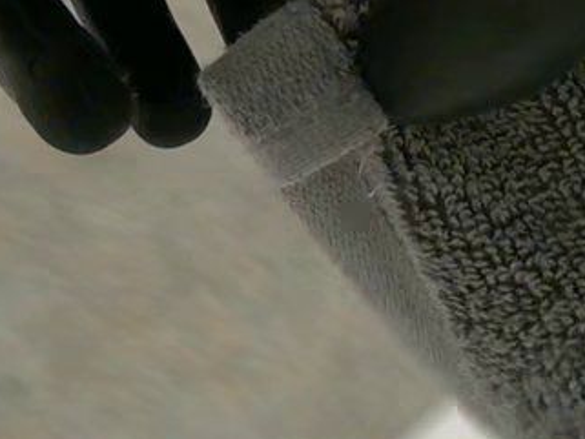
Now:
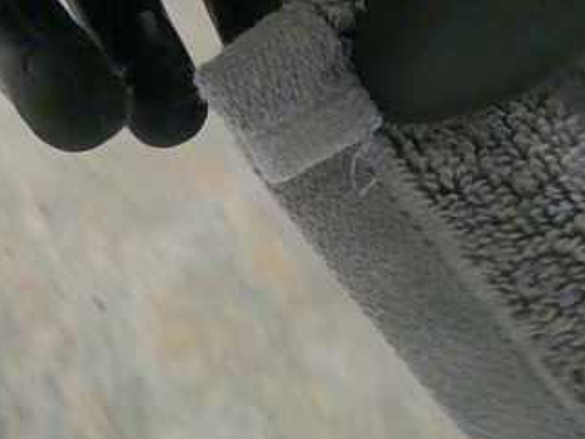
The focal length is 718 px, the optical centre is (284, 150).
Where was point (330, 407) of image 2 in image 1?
[115, 256]
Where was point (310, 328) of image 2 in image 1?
[85, 197]
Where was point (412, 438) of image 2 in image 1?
[186, 264]
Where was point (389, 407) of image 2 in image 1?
[163, 244]
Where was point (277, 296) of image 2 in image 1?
[51, 176]
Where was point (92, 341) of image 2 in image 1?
out of view
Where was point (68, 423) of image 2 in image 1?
out of view
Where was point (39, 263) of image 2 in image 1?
out of view
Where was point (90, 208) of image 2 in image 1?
out of view
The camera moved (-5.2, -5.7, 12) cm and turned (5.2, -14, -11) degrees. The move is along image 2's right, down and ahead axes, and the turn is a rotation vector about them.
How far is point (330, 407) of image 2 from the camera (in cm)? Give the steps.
In image 1: (115, 256)
Lens distortion: small
Corrected for the turn = (115, 256) rotated by (-5.2, 14, 11) degrees = (268, 302)
Shift in y = 302 - 407 = -105 px
Pixels from centre = 302 - 150 = 152 px
Depth = (focal length × move down - pixels from centre × move ahead) / shift = (718 × (-5.7) - 152 × 12) / (-105) = (-4092.6 - 1824) / (-105) = -5916.6 / (-105) = 56.3 cm
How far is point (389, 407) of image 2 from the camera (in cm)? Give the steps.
In image 1: (163, 244)
Lens distortion: small
Corrected for the turn = (163, 244) rotated by (-5.2, 14, 11) degrees = (316, 301)
Shift in y = 301 - 407 = -106 px
Pixels from centre = 301 - 150 = 151 px
Depth = (focal length × move down - pixels from centre × move ahead) / shift = (718 × (-5.7) - 151 × 12) / (-106) = (-4092.6 - 1812) / (-106) = -5904.6 / (-106) = 55.7 cm
